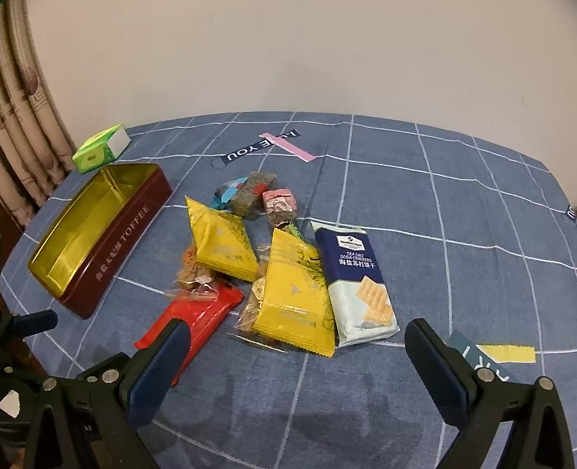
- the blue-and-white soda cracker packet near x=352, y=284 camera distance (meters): 0.202
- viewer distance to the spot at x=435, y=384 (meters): 0.069
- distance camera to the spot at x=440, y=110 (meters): 0.392
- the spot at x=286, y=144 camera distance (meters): 0.404
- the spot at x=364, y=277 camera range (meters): 0.213
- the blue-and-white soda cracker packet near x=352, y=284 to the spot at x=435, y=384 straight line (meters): 0.134
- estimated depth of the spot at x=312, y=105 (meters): 0.475
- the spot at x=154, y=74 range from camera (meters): 0.489
